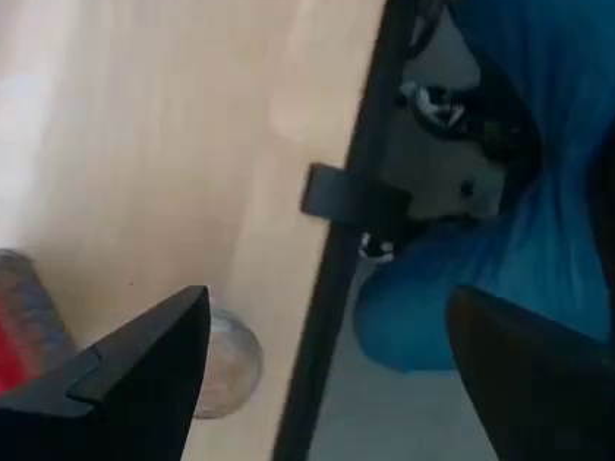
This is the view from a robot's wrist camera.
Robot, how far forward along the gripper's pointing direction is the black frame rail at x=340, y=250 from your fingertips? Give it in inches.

Looks like 5.0 in.

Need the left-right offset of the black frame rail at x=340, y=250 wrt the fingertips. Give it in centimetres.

From here, 2.1 cm to the right.

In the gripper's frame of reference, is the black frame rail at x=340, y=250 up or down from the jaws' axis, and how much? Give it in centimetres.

It's 3.9 cm down.

